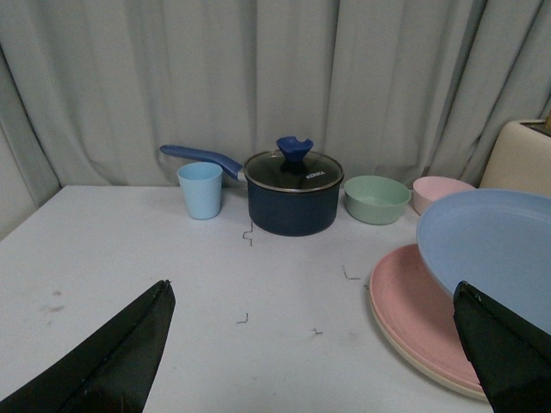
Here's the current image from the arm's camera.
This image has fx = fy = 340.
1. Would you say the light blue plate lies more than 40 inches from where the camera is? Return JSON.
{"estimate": false}
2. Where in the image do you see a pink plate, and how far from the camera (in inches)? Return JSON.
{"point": [413, 314], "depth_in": 16}
